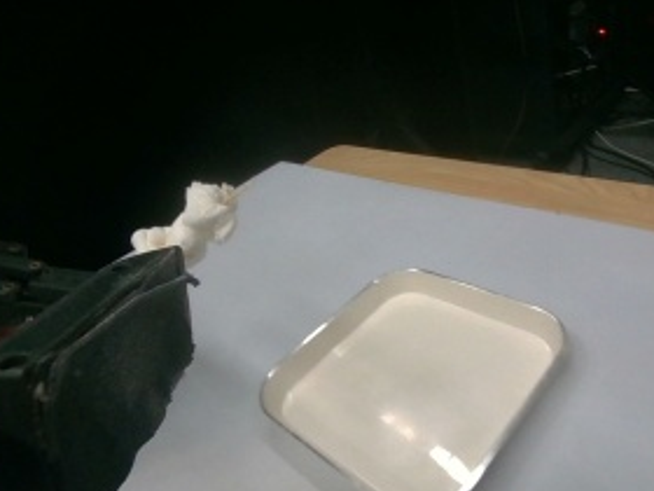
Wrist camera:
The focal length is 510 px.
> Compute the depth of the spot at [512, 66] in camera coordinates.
~147.8 cm.
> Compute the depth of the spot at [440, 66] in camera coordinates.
~153.1 cm.
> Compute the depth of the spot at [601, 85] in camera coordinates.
~176.0 cm.
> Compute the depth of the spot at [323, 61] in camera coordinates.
~134.1 cm.
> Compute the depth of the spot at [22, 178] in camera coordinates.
~93.4 cm.
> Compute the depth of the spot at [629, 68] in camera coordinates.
~172.7 cm.
